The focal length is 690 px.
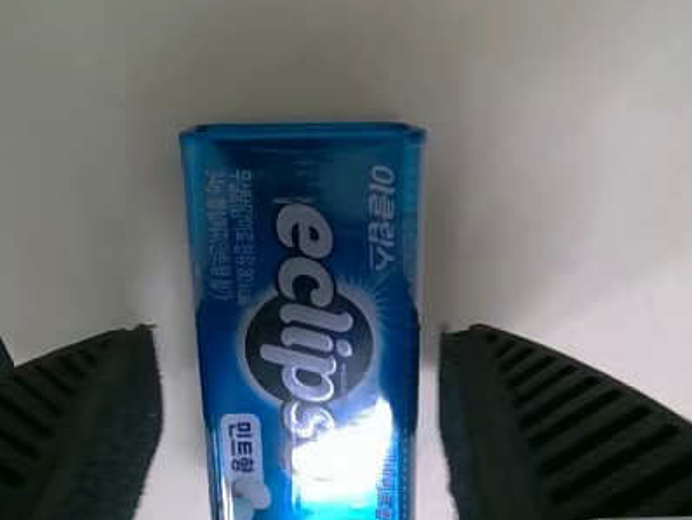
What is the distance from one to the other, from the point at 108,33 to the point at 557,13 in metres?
0.080

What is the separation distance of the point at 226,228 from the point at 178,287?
33 millimetres

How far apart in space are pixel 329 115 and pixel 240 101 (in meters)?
0.016

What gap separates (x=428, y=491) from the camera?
15.1cm

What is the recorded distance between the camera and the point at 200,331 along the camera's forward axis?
0.366ft

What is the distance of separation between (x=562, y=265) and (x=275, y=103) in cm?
6.5

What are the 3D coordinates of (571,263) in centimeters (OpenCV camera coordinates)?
(4.6, 0.1, 13.8)

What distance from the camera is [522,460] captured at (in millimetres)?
80

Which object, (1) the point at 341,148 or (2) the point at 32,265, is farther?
(2) the point at 32,265

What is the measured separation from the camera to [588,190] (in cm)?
13.4

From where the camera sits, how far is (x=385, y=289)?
0.377ft

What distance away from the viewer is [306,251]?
0.361 ft

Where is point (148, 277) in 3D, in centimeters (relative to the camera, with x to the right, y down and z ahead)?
(-3.8, 0.3, 13.3)

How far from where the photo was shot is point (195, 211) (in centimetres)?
10.7

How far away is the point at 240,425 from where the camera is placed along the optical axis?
12.0cm

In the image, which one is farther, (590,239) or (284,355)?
(590,239)

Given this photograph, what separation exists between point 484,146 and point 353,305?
0.041 meters

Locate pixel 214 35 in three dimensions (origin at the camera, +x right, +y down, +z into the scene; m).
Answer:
(-0.023, -0.039, 0.122)

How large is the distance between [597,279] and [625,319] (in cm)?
1.1

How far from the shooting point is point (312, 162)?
0.353ft

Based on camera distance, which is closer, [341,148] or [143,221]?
[341,148]
